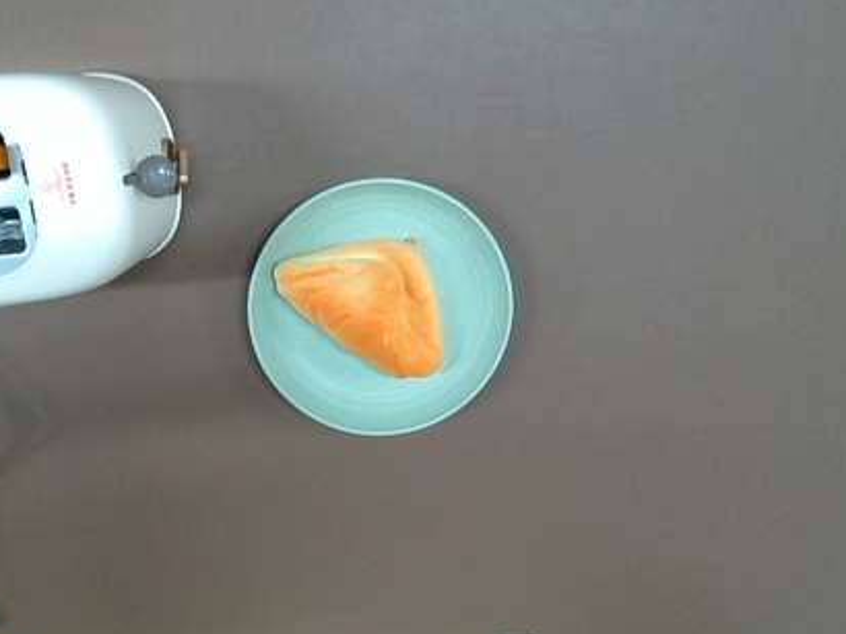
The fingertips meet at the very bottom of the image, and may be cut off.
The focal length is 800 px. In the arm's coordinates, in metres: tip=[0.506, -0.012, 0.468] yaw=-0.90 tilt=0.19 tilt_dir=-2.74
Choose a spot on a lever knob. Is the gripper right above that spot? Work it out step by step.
Lever knob: at (153, 176)
Spot straight below the gripper: (340, 241)
Offset right in the image ~ -0.102 m
Offset up in the image ~ 0.061 m
Image right, in the arm's axes = (cos(yaw), sin(yaw)) = (cos(-0.90), sin(-0.90)) = (0.622, -0.783)
Image up, in the arm's axes = (-sin(yaw), cos(yaw)) = (0.783, 0.622)
Move = offset right * image right + offset up * image up = -0.102 * (0.622, -0.783) + 0.061 * (0.783, 0.622) = (-0.016, 0.118) m
Goal = tip + move = (0.506, -0.012) + (-0.016, 0.118) = (0.490, 0.106) m
Length of the move = sqrt((-0.016)**2 + 0.118**2) = 0.119 m
Lined up (within 0.02 m)? 0.119 >= 0.02, so no
